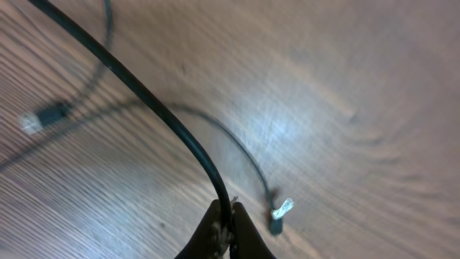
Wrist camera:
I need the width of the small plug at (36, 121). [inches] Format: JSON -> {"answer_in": 0.5}
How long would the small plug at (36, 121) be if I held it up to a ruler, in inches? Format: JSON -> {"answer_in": 1.5}
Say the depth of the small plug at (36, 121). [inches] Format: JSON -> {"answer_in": 7.2}
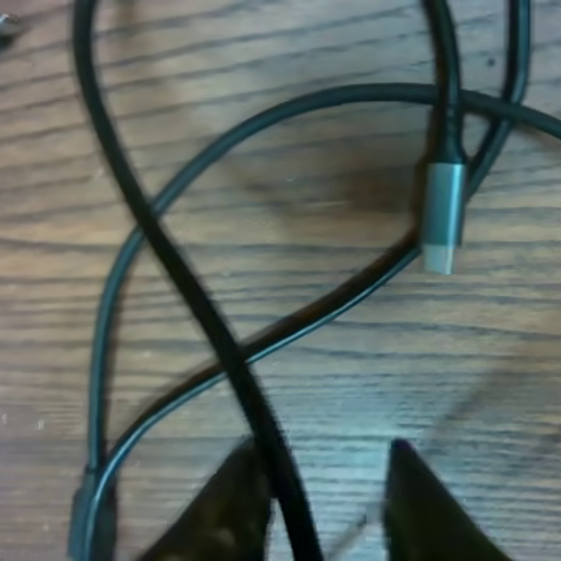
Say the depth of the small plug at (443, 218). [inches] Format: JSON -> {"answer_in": 5.3}
